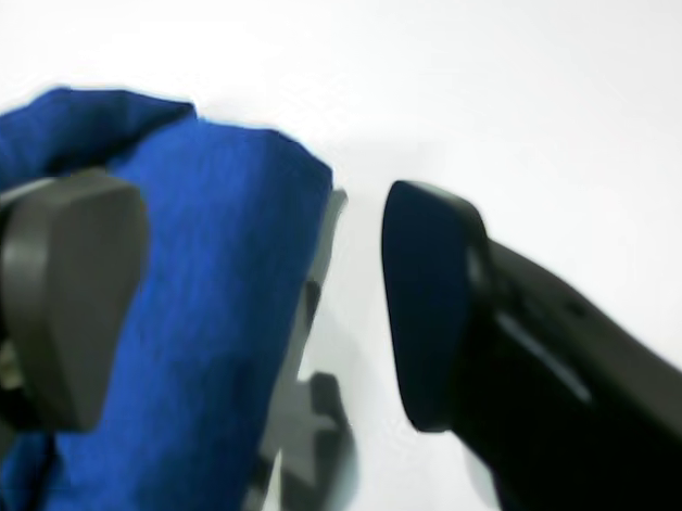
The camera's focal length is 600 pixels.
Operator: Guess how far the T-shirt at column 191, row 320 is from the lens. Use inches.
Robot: 7 in
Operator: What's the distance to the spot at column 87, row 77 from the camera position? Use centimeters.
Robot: 29 cm
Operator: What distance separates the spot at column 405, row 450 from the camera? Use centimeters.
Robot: 19 cm
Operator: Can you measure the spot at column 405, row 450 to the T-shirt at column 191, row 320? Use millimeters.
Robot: 77 mm
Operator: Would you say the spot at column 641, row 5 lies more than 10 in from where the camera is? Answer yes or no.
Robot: no
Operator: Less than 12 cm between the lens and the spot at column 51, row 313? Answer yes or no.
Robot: yes
